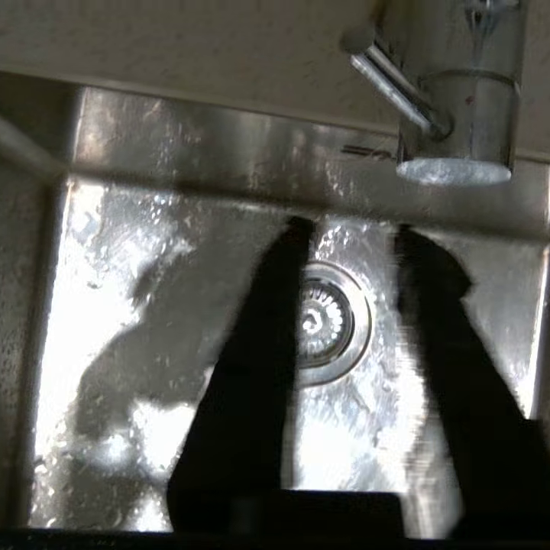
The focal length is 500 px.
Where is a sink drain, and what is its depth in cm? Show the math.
Position in the image: (334, 310)
Edges: (331, 379), (337, 267)
Size in pixels = √((337 - 331)² + (379 - 267)²) = 112 px
True size ≈ 10.6 cm
Distance = focal length × true size / size in pixels = 500 × 10.6 / 112 = 47.3 cm
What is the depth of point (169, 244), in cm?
45.2
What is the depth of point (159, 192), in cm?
44.7
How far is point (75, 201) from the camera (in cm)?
44.1
